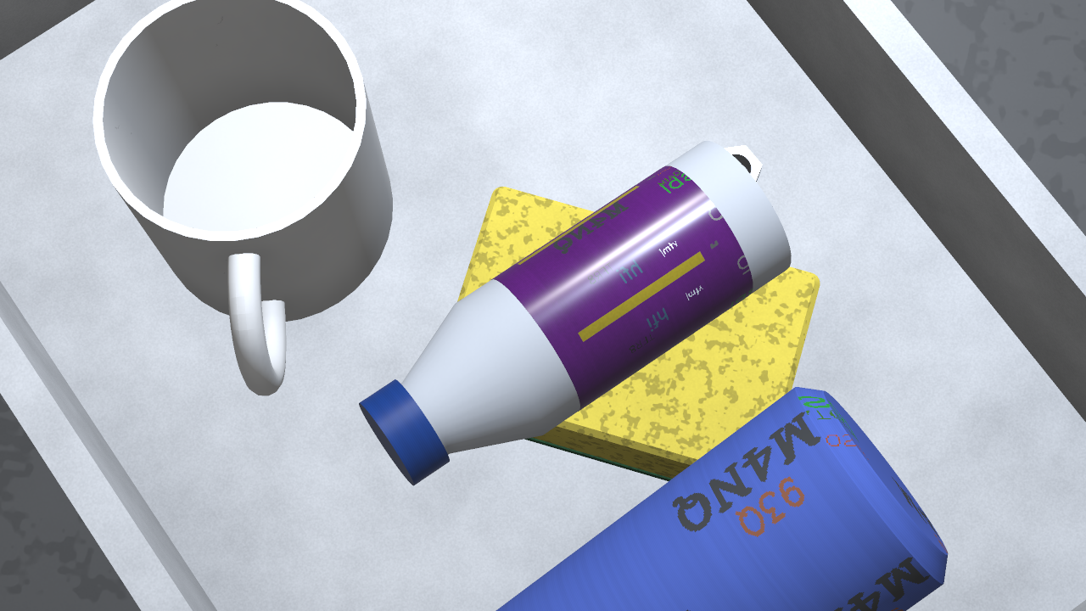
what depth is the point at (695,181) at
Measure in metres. 0.579 m
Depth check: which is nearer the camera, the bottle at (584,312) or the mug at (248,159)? the bottle
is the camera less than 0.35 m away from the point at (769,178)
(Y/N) N
